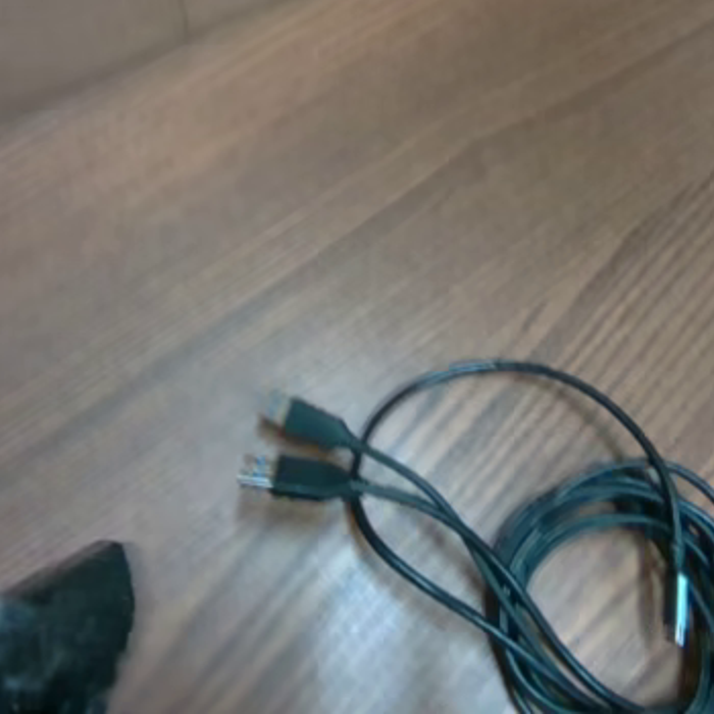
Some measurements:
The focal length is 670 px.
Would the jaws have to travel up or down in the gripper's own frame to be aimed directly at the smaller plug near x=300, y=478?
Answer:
Move the gripper down.
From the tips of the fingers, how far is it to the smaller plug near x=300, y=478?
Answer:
That's about 17.4 cm.
